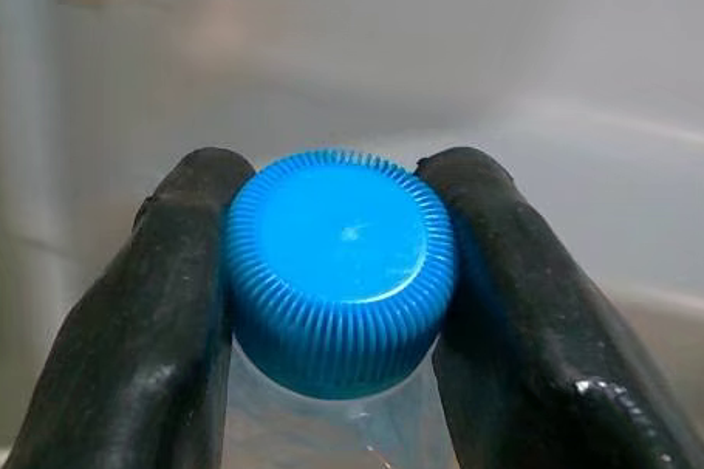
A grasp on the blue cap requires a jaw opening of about 3 cm.
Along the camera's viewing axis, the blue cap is 7 cm out.
